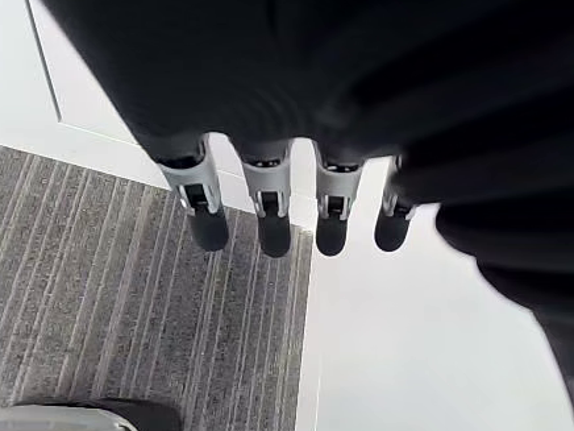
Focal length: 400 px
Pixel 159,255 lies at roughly 60.1 cm from the camera.
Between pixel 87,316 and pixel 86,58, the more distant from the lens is pixel 87,316.
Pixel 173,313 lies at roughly 56.9 cm from the camera.
